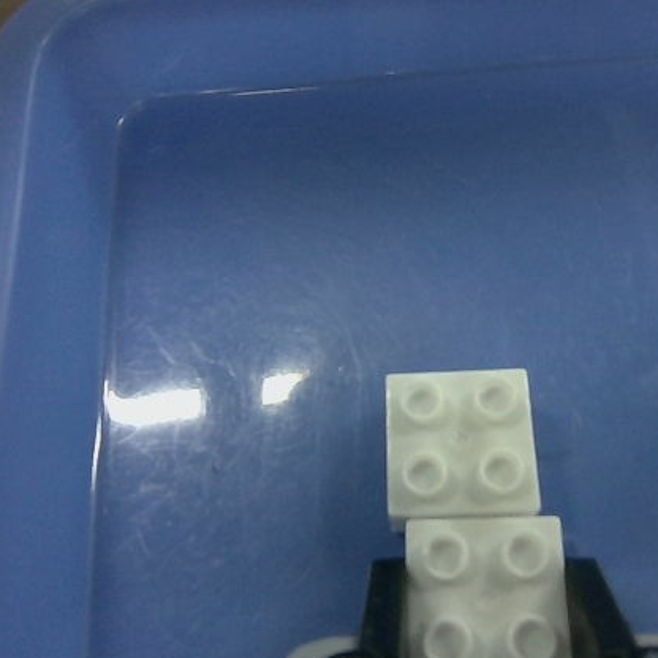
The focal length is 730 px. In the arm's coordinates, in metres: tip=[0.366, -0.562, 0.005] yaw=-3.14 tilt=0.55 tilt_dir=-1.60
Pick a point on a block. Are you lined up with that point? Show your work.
Block: pixel (484, 623)
Spot straight below the gripper: (486, 609)
Error right in the image ≈ -0.002 m
Error up in the image ≈ -0.004 m
Image right, in the arm's axes = (cos(yaw), sin(yaw)) = (cos(-3.14), sin(-3.14)) = (-1.000, -0.002)
Image up, in the arm's axes = (-sin(yaw), cos(yaw)) = (0.002, -1.000)
Move = error right · image right + error up · image up = -0.002 · (-1.000, -0.002) + (-0.004) · (0.002, -1.000) = (0.002, 0.004) m
Goal = tip + move = (0.366, -0.562) + (0.002, 0.004) = (0.368, -0.558) m
Length of the move = √(0.002² + 0.004²) = 0.004 m
Lined up (within 0.02 m)? 0.004 < 0.02, so yes
